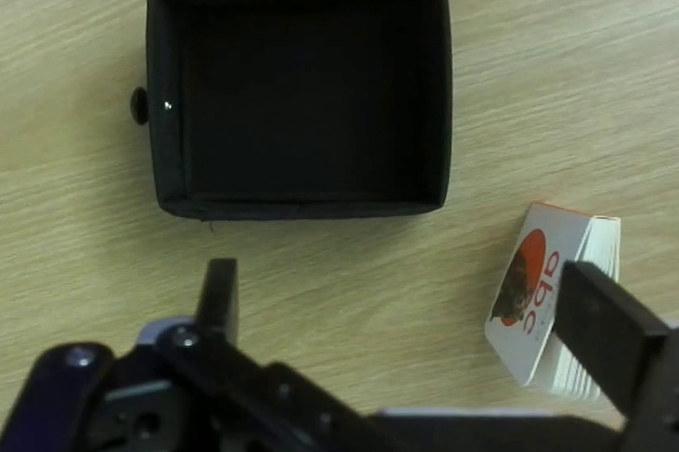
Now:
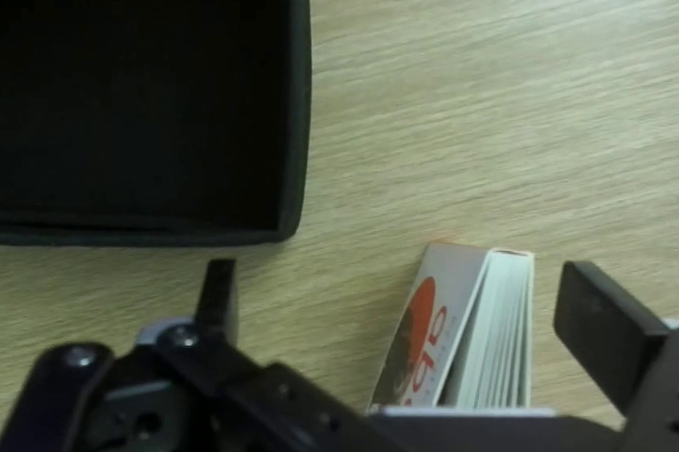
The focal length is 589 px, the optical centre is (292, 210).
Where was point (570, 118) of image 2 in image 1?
[639, 106]
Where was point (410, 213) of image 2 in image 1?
[517, 181]
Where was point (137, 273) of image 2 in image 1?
[316, 231]
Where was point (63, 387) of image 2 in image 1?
on the gripper
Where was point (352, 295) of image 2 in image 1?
[474, 242]
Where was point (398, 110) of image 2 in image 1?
[507, 105]
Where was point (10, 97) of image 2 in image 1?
[218, 108]
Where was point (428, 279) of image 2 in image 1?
[536, 230]
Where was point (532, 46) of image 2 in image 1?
[611, 52]
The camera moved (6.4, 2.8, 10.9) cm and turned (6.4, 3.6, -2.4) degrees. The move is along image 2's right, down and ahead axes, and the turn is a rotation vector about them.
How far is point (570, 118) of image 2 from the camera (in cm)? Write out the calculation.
In image 1: (639, 106)
Lens distortion: small
With the camera's turn undone = (639, 106) rotated by (-6.4, -3.6, 2.4) degrees = (590, 188)
Disparity in y = 188 - 118 = 70 px
Pixels from centre = 188 - 210 = -22 px
Depth = (focal length * move down - pixels from centre * move ahead) / disparity = (589 * 2.8 - (-22) * 10.9) / 70 = (1649.2 - (-239.8)) / 70 = 1889 / 70 = 27.0 cm
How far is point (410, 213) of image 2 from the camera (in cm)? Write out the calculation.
In image 1: (517, 181)
Lens distortion: small
With the camera's turn undone = (517, 181) rotated by (-6.4, -3.6, 2.4) degrees = (475, 255)
Disparity in x = 475 - 410 = 65 px
Pixels from centre = 475 - 292 = 183 px
Depth = (focal length * move right - pixels from centre * move ahead) / disparity = (589 * 6.4 - 183 * 10.9) / 65 = (3769.6 - 1994.7) / 65 = 1774.9 / 65 = 27.3 cm
